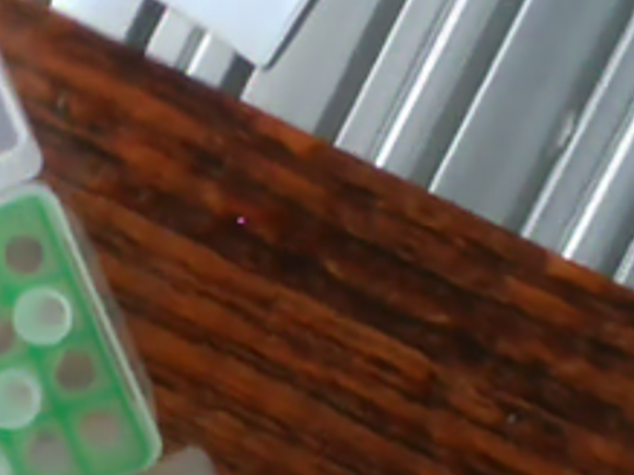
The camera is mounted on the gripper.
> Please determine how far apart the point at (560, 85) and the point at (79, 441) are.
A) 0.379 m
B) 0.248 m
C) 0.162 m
B)
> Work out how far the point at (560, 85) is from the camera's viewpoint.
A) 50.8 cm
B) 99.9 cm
A)
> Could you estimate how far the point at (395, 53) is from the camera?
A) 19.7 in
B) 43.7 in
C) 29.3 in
A)
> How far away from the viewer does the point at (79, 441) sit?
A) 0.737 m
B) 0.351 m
B)
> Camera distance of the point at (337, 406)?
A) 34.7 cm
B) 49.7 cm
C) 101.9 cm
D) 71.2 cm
B)
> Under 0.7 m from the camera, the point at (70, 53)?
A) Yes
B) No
A)
